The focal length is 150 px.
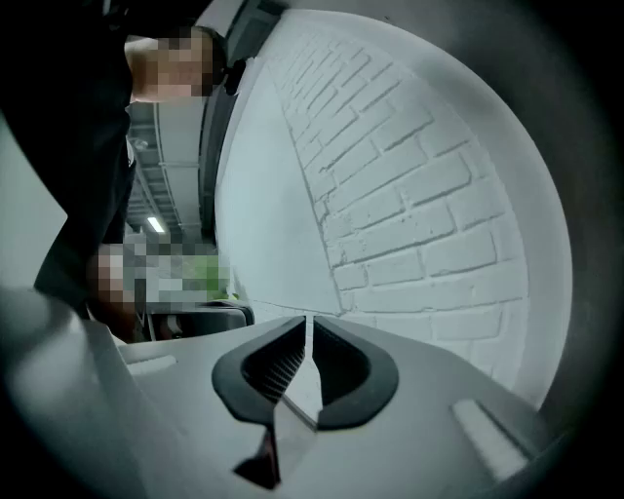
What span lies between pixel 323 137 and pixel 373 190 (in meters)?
0.215

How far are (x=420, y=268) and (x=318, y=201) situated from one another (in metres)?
0.300

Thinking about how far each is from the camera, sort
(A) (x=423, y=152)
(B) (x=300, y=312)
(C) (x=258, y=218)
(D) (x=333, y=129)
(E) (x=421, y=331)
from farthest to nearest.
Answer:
(C) (x=258, y=218)
(B) (x=300, y=312)
(D) (x=333, y=129)
(E) (x=421, y=331)
(A) (x=423, y=152)

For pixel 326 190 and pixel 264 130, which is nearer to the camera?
pixel 326 190

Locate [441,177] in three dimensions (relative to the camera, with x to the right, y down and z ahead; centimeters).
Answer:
(20.8, -11.1, 18.1)

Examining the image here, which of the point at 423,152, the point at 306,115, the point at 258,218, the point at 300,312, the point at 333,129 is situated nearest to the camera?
the point at 423,152

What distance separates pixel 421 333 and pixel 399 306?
81 millimetres

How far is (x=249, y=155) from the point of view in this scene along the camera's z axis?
75.0 centimetres

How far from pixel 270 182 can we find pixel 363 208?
450 millimetres

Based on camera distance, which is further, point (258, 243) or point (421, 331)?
point (258, 243)

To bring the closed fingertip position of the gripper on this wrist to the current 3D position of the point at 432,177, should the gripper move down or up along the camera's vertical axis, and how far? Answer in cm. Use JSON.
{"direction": "up", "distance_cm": 16.7}

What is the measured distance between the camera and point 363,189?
0.971 feet

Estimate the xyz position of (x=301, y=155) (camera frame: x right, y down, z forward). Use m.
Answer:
(-0.035, -0.289, 0.422)

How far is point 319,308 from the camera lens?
458 millimetres

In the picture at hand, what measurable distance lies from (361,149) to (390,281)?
288 mm

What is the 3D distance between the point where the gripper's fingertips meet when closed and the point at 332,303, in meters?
0.331

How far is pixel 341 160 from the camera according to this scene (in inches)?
12.60

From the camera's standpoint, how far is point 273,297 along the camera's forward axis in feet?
2.373

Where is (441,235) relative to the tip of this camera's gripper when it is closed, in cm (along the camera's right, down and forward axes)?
(22.1, -7.2, 9.4)

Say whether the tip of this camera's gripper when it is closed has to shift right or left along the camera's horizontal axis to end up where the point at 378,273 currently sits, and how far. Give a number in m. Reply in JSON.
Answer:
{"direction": "right", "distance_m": 0.149}

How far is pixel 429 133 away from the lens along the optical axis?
171mm

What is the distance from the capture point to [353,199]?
1.045ft

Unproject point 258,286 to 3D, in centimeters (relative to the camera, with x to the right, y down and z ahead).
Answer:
(-33.2, 24.3, 85.8)

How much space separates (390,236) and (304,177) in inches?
12.00

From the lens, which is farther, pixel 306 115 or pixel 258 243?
pixel 258 243

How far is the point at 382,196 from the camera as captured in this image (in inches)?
10.49

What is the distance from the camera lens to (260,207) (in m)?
0.689
